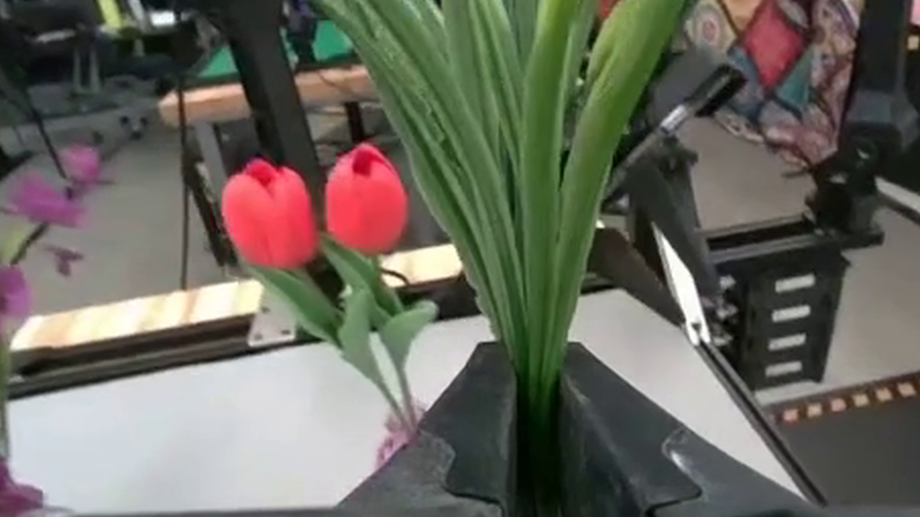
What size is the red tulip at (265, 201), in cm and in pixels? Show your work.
Actual size ≈ 4.5 cm
Edge pixels: (256, 159), (279, 267)
Size in the image = √((279 - 256)² + (267 - 159)²) = 110 px
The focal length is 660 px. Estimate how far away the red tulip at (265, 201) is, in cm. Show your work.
Distance = focal length · actual size / size in the image = 660 · 4.5 / 110 = 27.0 cm
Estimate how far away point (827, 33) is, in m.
2.56
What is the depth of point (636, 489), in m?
0.06
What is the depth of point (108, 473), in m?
0.58
